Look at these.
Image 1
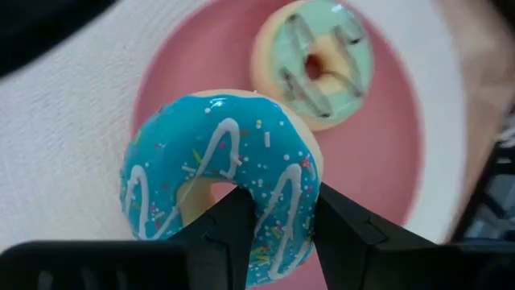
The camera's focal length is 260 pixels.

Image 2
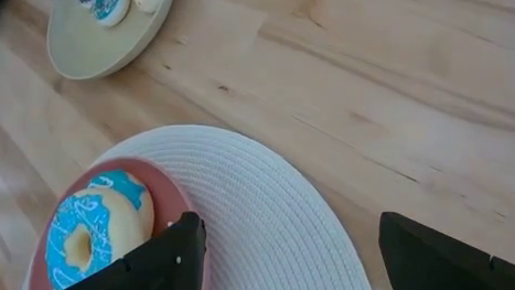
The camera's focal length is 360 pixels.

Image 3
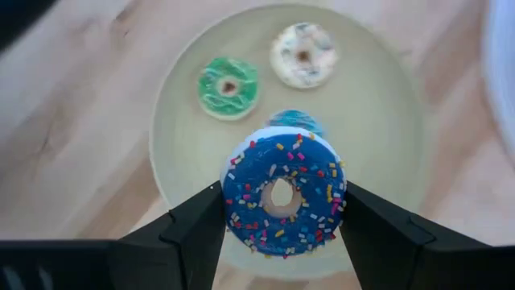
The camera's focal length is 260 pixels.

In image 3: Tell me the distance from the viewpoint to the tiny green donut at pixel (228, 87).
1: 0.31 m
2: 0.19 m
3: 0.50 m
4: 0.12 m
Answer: 2
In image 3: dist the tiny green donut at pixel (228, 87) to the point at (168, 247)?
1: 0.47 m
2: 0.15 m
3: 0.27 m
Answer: 2
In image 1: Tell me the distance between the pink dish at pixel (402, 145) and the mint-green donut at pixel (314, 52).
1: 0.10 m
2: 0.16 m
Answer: 1
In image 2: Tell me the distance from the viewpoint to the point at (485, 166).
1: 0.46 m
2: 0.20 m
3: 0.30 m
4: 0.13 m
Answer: 2
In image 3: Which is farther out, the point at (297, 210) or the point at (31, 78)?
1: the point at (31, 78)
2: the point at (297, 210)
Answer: 1
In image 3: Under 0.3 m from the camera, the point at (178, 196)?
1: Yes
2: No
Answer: 1
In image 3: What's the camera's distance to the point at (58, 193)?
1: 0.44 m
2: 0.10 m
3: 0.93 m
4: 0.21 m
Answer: 4
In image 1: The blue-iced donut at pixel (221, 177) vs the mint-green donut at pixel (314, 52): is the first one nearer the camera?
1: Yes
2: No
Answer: 1
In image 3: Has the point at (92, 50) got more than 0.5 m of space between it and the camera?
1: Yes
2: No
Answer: 2
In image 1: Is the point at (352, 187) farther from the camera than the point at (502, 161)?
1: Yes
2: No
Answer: 2
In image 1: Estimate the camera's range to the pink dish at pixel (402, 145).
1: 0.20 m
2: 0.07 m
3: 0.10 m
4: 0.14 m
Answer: 1
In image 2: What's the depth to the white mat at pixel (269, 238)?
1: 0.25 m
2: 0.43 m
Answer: 1
